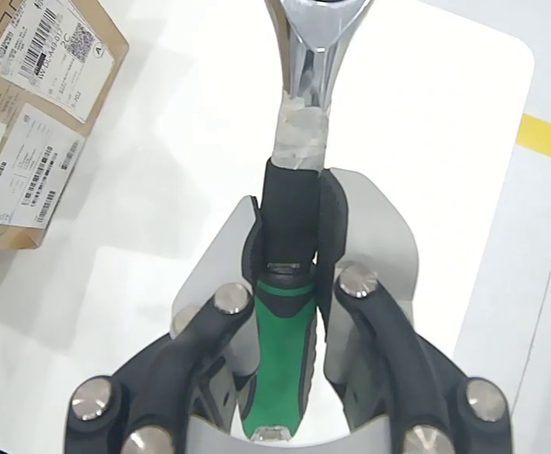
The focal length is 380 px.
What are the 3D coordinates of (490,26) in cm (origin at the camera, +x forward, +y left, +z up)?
(100.2, -63.9, 58.6)

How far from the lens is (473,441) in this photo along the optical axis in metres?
0.064

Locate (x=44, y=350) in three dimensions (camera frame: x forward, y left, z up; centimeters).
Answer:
(39.1, 22.5, -12.2)

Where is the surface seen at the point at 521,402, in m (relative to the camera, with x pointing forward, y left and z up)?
(0.928, -0.612, -0.452)

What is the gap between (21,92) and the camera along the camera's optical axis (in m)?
0.287

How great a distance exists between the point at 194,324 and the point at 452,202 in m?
0.355

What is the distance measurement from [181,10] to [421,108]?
0.925 ft

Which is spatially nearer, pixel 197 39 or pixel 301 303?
pixel 301 303

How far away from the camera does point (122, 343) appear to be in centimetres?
39.0

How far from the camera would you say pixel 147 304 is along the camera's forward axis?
390mm

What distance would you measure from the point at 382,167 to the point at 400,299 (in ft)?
1.008

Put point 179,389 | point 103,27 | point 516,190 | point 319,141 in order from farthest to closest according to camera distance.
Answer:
point 516,190, point 103,27, point 319,141, point 179,389

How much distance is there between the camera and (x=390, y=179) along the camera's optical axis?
380 millimetres

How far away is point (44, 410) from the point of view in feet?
1.278

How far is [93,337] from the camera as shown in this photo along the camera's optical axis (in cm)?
39.0

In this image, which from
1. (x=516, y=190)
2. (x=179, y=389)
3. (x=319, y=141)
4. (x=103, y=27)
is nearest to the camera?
(x=179, y=389)

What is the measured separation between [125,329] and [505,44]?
0.504 m

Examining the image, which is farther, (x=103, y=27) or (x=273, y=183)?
(x=103, y=27)

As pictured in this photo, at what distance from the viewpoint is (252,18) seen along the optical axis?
0.388 m

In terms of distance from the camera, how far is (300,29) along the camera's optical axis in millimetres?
92

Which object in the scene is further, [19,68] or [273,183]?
[19,68]

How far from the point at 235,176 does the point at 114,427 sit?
0.326 meters

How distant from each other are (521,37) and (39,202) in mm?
1267
